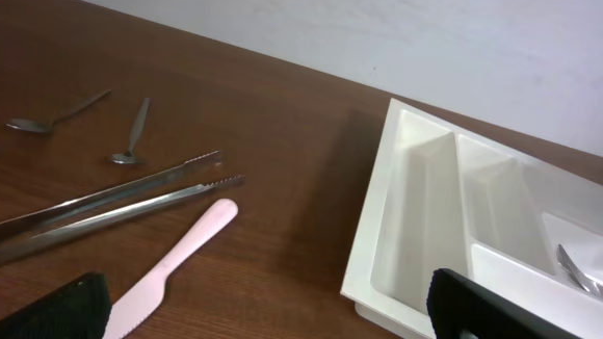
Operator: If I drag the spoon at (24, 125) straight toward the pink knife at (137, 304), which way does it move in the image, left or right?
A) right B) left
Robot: A) right
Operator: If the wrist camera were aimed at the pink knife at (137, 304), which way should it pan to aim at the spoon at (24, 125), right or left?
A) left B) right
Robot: A) left
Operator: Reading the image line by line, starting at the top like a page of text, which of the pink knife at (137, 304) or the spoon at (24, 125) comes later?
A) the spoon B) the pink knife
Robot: B) the pink knife
